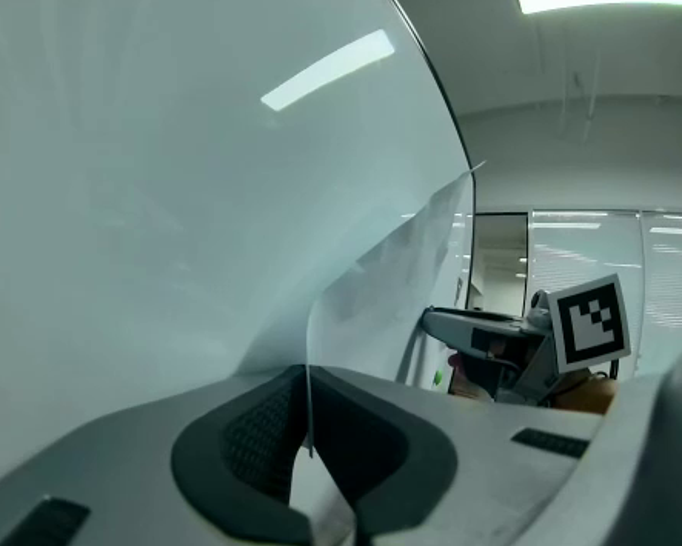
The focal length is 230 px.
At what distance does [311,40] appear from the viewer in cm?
9.5

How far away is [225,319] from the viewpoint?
0.08 metres

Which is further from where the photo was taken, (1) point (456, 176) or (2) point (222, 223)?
(1) point (456, 176)

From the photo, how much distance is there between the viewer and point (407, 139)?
0.20m

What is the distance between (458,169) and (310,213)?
41.0cm

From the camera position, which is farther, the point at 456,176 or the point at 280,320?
the point at 456,176

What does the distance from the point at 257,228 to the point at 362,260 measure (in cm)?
8.2

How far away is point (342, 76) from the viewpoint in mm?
119

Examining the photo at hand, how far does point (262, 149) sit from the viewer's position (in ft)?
0.28

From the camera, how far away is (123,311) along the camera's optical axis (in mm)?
52

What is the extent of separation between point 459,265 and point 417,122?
302mm

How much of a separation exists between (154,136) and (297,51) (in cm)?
9.1

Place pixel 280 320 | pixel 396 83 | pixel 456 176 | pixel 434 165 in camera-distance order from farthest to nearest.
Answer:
pixel 456 176, pixel 434 165, pixel 396 83, pixel 280 320

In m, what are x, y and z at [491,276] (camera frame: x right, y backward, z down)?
(2.163, -3.116, 0.069)

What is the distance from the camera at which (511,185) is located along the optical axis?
2122 mm

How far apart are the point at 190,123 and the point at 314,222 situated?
0.232 ft

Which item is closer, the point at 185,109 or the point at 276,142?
the point at 185,109

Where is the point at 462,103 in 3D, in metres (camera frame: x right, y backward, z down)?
(1.429, -2.123, -1.849)

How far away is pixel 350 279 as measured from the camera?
5.77 inches

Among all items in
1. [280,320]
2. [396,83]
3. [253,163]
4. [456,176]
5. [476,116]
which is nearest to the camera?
[253,163]

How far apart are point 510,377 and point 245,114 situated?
29.3 cm

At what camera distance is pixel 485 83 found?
1.76 meters

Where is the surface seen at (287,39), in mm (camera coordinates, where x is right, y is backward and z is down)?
(-23, -83, -119)
